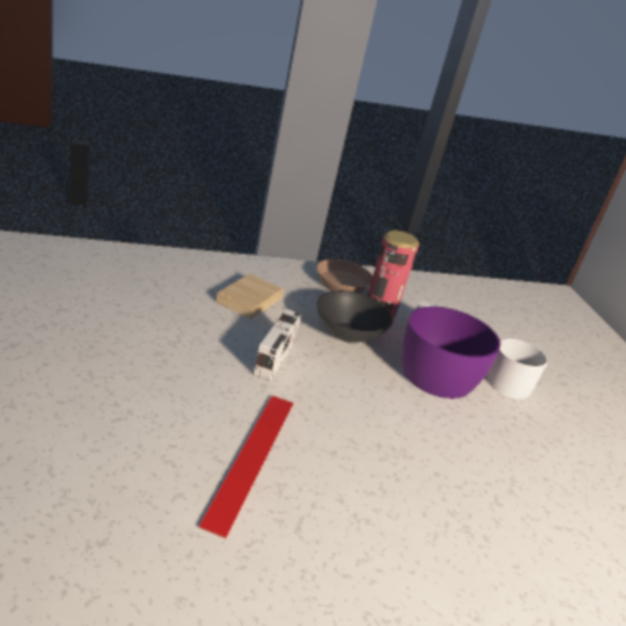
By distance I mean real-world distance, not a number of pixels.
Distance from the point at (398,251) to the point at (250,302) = 9 inches
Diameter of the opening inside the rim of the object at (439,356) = 5 inches
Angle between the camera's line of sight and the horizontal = 30°
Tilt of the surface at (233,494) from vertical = 90°
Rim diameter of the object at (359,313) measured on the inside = 4 inches
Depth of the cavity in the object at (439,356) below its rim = 3 inches
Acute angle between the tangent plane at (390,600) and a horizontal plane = 0°
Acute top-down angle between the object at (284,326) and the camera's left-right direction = 74°
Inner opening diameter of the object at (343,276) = 4 inches
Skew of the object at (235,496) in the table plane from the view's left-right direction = 75°
